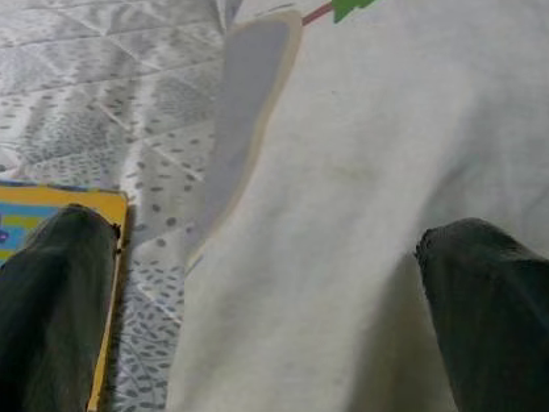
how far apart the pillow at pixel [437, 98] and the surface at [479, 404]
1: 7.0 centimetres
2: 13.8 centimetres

2: 13.8 centimetres

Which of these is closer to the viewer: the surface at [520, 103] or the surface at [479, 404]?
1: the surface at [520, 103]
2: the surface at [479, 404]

2: the surface at [479, 404]

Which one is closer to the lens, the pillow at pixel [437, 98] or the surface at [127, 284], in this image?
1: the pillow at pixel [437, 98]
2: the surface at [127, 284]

1: the pillow at pixel [437, 98]

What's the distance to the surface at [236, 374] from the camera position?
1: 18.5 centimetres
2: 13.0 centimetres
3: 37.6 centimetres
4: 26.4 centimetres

1: 18.5 centimetres

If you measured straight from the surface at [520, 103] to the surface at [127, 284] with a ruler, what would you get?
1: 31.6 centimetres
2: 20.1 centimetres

2: 20.1 centimetres

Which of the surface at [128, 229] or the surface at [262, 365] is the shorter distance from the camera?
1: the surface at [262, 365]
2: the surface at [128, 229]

1: the surface at [262, 365]

